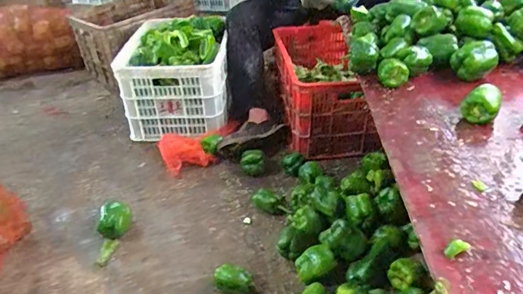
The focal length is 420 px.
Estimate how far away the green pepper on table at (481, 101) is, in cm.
88.1
